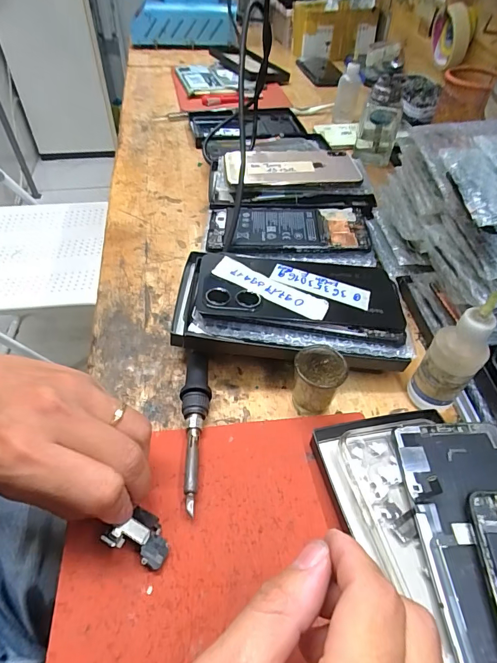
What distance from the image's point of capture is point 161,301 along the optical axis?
37.1cm

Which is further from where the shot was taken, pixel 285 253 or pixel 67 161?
pixel 67 161

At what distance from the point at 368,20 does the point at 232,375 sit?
822mm

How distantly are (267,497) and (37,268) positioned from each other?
0.782 meters

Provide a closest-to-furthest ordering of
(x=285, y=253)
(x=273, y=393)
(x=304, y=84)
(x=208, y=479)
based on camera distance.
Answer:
(x=208, y=479) < (x=273, y=393) < (x=285, y=253) < (x=304, y=84)

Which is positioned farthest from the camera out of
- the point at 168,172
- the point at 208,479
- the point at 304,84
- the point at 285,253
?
the point at 304,84

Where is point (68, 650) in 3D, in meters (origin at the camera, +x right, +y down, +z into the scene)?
(-0.091, 0.162, 0.199)

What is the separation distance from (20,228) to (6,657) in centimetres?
85.9

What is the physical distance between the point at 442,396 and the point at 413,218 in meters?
0.173

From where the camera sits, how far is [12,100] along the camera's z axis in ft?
5.131

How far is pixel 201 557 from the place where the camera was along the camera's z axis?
0.751 feet

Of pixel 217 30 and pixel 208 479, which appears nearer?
pixel 208 479

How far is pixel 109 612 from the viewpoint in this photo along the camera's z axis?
0.685 ft

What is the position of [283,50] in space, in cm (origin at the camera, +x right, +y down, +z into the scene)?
(7.9, -62.9, 87.7)

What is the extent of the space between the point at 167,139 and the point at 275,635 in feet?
2.038

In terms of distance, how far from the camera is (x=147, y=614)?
210mm

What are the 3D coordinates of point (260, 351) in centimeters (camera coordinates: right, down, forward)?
(0.9, 1.5, 29.0)

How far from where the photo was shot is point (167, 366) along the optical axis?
325 millimetres

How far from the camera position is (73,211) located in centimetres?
96.0

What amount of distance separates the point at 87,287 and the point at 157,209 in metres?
0.389

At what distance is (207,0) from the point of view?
33.22 inches

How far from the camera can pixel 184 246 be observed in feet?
1.421
